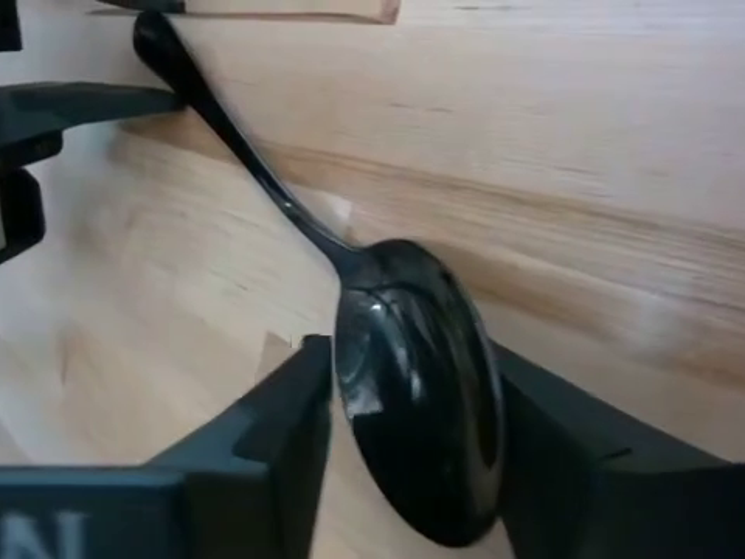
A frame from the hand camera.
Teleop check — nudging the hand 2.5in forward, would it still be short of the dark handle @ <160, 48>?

yes

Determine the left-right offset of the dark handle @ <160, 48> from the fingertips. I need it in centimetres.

8.2 left

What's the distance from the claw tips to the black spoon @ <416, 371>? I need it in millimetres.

24

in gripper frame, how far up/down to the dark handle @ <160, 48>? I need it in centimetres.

6.8 up

